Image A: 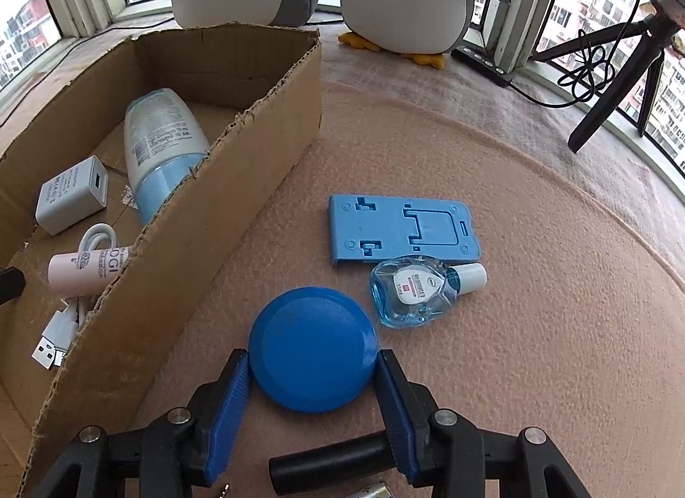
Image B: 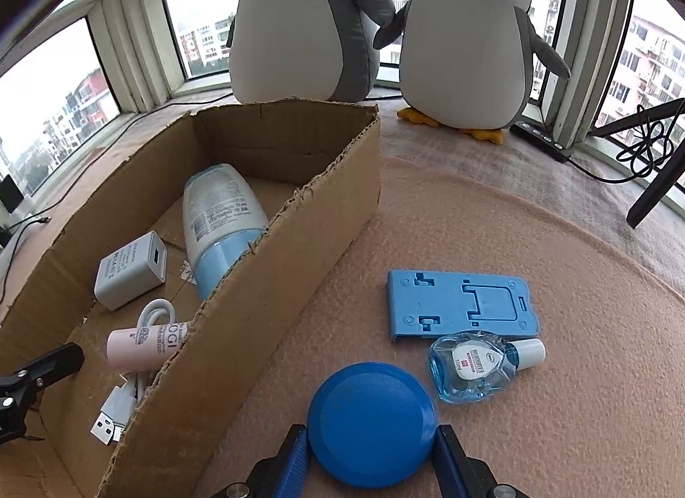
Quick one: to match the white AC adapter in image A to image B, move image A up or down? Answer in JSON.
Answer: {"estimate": "down"}
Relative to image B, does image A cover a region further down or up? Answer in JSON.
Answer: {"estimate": "down"}
